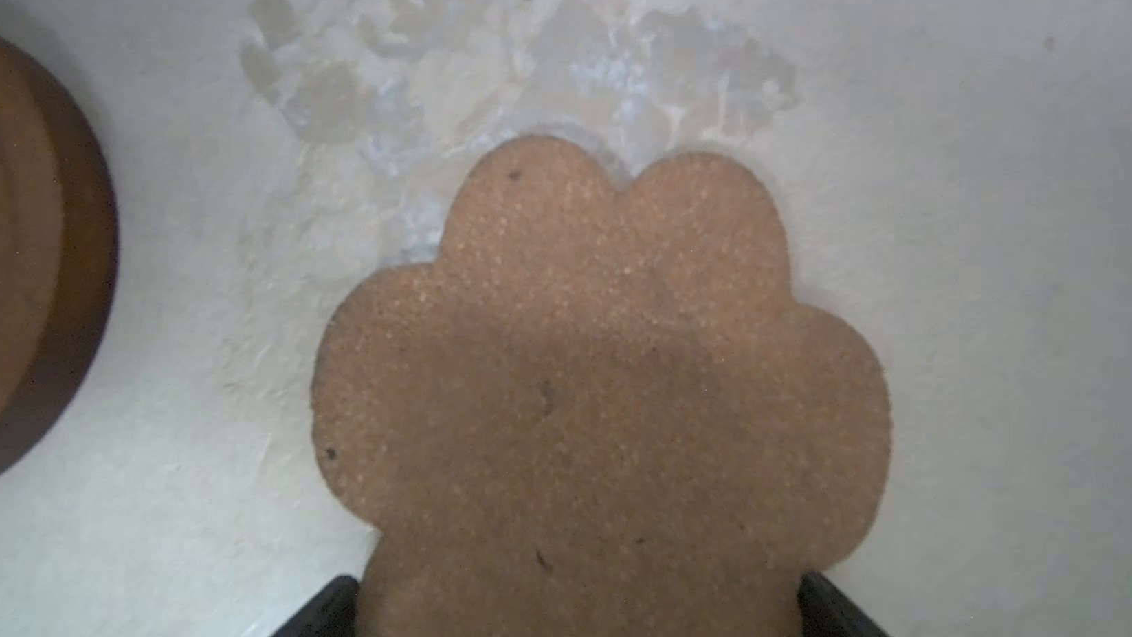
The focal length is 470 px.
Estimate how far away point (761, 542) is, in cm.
9.2
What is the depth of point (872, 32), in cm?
10.5
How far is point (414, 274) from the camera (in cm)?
9.6
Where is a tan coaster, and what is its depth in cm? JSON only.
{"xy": [601, 432], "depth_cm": 9.3}
